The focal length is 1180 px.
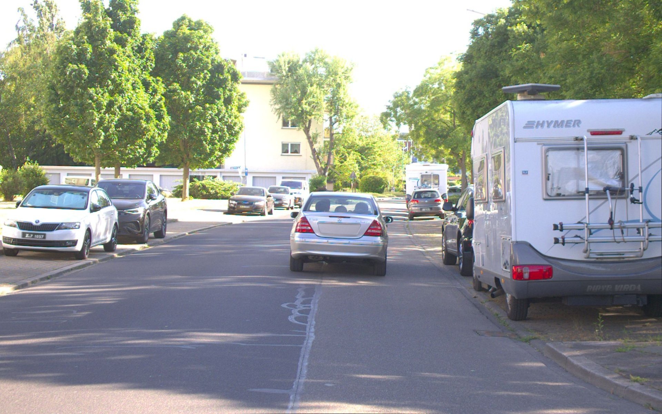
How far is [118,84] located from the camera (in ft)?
170

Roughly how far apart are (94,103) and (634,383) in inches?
1729

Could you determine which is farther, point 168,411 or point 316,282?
point 316,282

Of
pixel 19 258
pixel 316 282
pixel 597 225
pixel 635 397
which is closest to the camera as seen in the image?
pixel 635 397

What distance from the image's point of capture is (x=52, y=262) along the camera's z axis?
869 inches

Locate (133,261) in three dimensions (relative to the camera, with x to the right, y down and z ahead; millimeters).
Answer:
(-3790, 1131, 22908)

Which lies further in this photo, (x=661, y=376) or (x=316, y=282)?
(x=316, y=282)

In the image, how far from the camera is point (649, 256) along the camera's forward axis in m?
13.3

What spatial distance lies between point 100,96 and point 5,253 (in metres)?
28.4

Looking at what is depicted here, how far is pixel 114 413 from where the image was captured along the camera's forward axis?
25.3 ft

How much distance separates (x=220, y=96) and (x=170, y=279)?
54184 mm

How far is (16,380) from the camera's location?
8950 millimetres

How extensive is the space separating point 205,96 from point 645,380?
63016 mm

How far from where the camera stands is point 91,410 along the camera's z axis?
7880mm

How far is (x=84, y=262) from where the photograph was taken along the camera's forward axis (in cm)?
2252

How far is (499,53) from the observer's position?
4321 cm

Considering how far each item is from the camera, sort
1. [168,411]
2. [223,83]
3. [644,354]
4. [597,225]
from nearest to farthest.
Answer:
[168,411] < [644,354] < [597,225] < [223,83]

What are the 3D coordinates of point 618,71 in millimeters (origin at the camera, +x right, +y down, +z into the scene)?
(5870, -2635, 23910)

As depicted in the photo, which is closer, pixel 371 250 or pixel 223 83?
pixel 371 250

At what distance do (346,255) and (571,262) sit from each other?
637 cm

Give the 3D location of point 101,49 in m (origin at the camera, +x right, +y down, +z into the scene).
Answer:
(-9.89, -6.62, 51.49)

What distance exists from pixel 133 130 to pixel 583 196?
1619 inches

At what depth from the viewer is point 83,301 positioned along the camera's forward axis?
15360 millimetres
